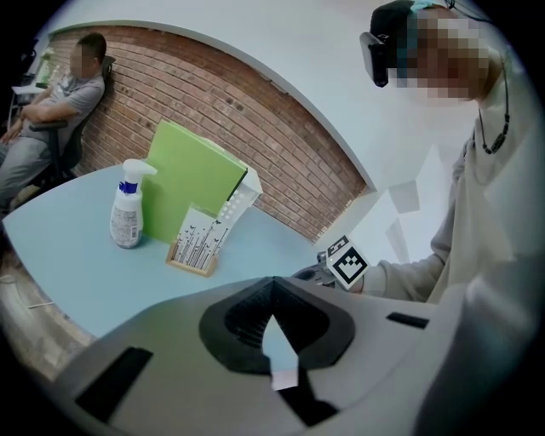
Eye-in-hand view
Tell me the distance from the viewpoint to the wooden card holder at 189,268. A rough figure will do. The wooden card holder at 189,268 sits about 9 inches away.
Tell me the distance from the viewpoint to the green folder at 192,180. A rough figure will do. The green folder at 192,180 sits about 7 inches away.
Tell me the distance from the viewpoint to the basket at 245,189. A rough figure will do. The basket at 245,189 sits about 10 inches away.
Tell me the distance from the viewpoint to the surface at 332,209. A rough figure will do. The surface at 332,209 sits about 39 inches away.
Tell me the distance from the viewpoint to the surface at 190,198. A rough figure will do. The surface at 190,198 sits about 8 inches away.
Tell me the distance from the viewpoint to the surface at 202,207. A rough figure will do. The surface at 202,207 sits about 9 inches away.
